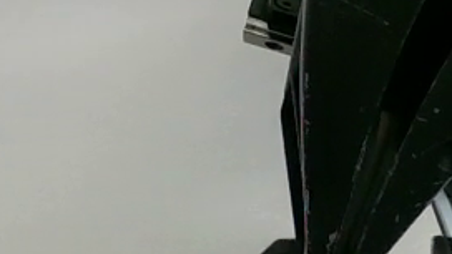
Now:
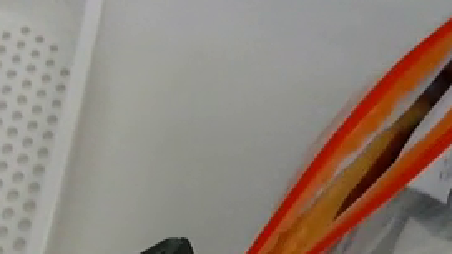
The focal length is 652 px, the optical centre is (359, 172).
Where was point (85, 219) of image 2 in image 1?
out of view
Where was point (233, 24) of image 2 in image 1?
[51, 232]
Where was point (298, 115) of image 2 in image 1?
out of view
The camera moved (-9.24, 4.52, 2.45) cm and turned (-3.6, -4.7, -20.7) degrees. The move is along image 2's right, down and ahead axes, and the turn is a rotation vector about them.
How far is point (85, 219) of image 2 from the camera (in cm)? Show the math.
Same point in image 1: out of view, so can't triangulate
Depth by eye ≈ 38.5 cm
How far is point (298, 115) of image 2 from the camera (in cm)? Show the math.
Same point in image 1: out of view, so can't triangulate
Depth by eye ≈ 44.0 cm
